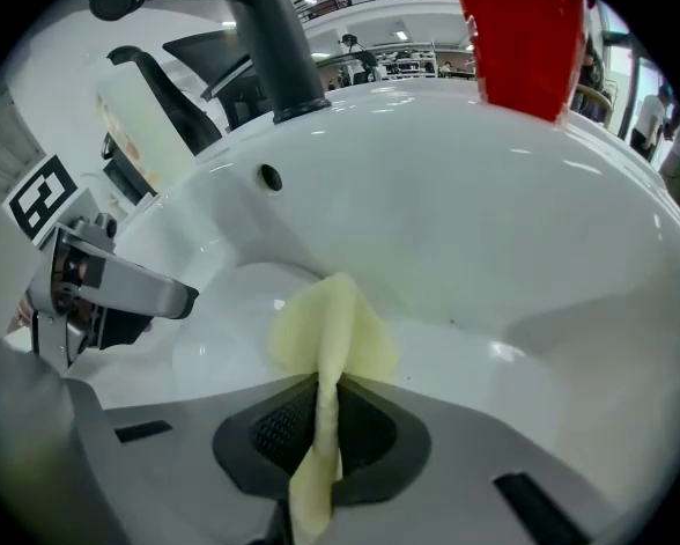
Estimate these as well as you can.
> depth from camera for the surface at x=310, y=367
0.11 m
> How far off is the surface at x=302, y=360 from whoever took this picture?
0.11 m
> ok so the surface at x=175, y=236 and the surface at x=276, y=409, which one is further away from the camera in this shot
the surface at x=175, y=236
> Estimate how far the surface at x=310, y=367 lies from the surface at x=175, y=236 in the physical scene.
0.26 m
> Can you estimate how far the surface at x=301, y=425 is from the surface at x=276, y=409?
0.03 m
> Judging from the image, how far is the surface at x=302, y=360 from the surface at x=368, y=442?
0.07 m
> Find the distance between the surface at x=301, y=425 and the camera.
0.07 m
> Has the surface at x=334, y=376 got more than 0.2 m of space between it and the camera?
no
